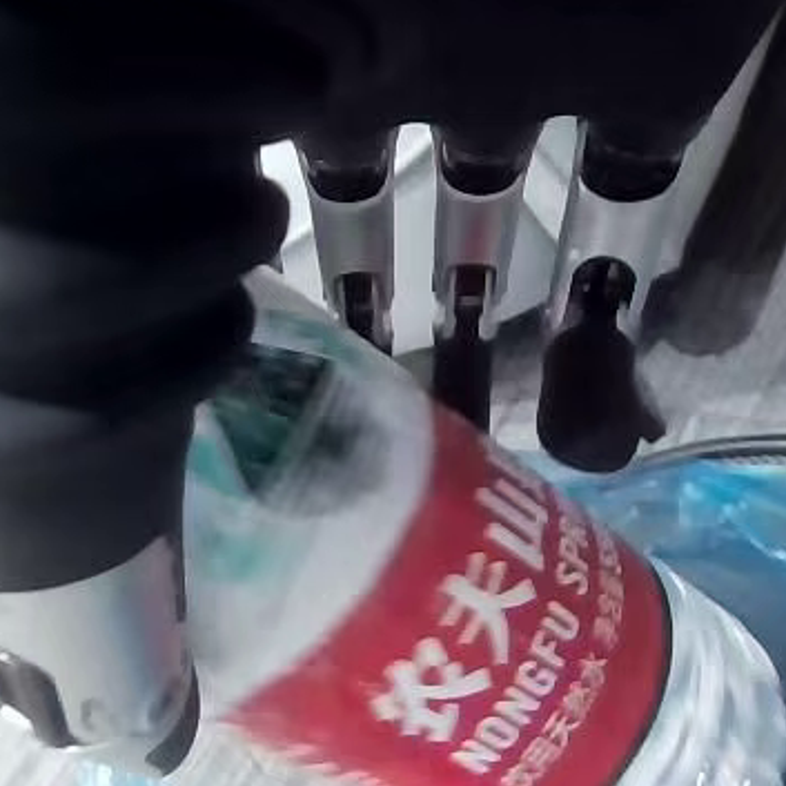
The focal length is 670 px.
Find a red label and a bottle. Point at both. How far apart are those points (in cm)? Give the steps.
Red label: at (486, 693), depth ~ 8.8 cm
Bottle: at (421, 626), depth ~ 8.4 cm
Difference across the image ~ 1.3 cm
Depth difference = 8.8 - 8.4 = 0.4 cm
Distance = sqrt(difference across the image**2 + depth difference**2) = sqrt(1.3**2 + 0.4**2) = 1.4 cm
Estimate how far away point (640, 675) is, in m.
0.100
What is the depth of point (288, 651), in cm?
8.1
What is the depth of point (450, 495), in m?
0.087
